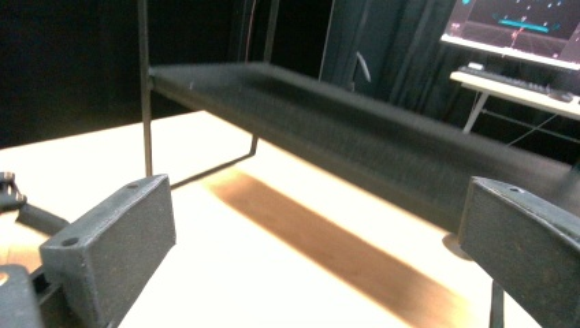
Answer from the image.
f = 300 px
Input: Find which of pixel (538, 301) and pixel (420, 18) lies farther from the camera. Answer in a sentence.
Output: I'd go with pixel (420, 18).
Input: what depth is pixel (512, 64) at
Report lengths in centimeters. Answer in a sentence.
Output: The depth is 163.6 centimetres.
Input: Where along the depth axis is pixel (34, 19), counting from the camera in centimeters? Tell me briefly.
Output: Around 83.4 centimetres.
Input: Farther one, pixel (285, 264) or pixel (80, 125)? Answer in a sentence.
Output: The farther one is pixel (80, 125).
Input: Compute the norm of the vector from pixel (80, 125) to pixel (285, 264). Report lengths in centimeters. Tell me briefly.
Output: roughly 104.7 centimetres
